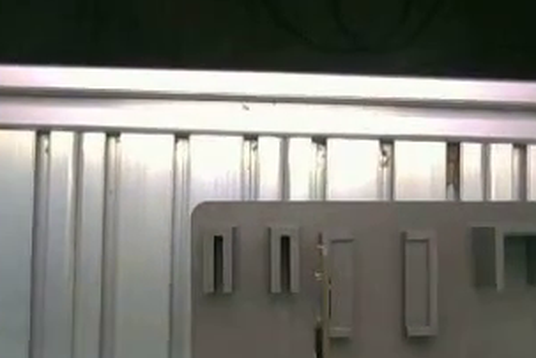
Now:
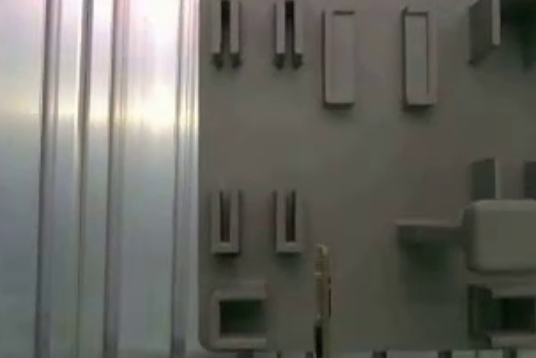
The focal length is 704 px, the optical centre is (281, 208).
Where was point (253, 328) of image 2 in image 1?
out of view
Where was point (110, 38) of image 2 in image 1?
[100, 256]
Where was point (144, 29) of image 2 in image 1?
[134, 249]
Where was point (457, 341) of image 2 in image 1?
out of view
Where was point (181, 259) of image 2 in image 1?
out of view
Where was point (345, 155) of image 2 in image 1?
out of view
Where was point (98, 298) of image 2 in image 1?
out of view
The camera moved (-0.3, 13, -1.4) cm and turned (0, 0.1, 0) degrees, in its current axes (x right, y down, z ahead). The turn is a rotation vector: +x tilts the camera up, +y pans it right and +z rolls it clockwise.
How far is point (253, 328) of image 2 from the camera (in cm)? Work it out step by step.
In image 1: out of view, so can't triangulate
Depth ~ 38.3 cm
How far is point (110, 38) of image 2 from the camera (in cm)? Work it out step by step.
In image 1: (100, 256)
Lens distortion: small
Corrected for the turn = (100, 256) rotated by (0, -0.1, 0) degrees = (99, 256)
Shift in y = 256 - 38 = 218 px
Pixels from centre = 256 - 208 = 48 px
Depth = (focal length * move down - pixels from centre * move ahead) / shift = (704 * 13 - 48 * (-1.4)) / 218 = (9152 - (-67.2)) / 218 = 9219.2 / 218 = 42.3 cm
